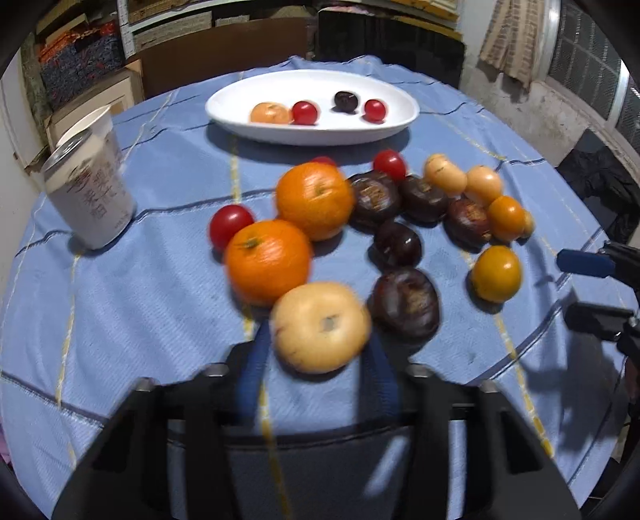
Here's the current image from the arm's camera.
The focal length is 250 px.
### Compute the depth of the surface at 456,313 in camera coordinates. Measure in centimeters.
Roughly 13.4 cm

### So how far away from us is the surface at 231,295 in this picture? Measure in centimeters.
Roughly 13.6 cm

### Estimate, in the real 3D scene, the distance from the surface at 212,239 to the surface at 231,295. Measure in centimeters.
Roughly 3.5 cm

### Which of the surface at 296,266 or the surface at 236,409 is the shorter distance from the camera?
The surface at 236,409

### At what distance from the camera does the surface at 212,239 appear? Measure in centimeters.
Roughly 13.5 cm

